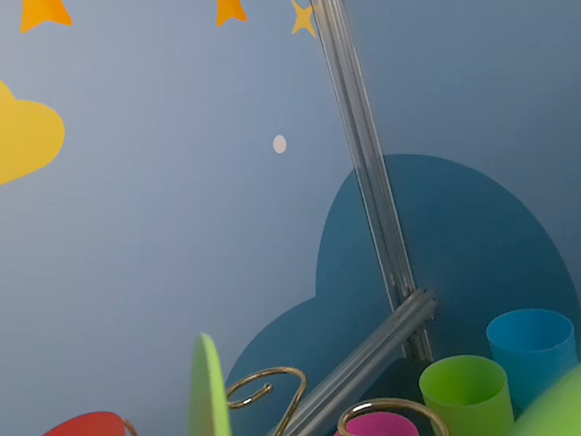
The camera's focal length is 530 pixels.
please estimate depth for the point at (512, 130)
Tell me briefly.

About 714 mm from the camera.

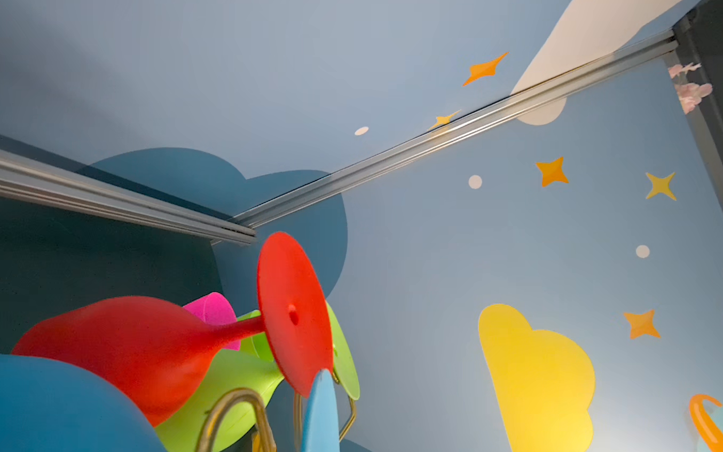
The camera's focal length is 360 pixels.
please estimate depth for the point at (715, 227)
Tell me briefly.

About 732 mm from the camera.

